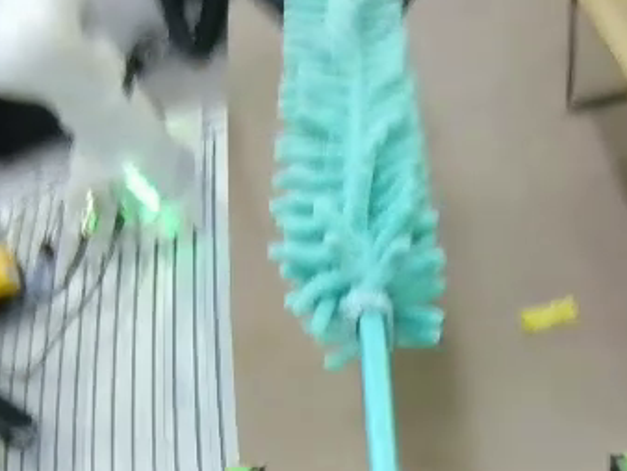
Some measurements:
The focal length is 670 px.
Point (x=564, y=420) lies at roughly 20.2 inches from the camera.
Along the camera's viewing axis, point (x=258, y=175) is 30.1 inches out.
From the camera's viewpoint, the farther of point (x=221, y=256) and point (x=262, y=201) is point (x=221, y=256).
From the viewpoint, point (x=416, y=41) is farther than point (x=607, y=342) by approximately 11.0 inches.
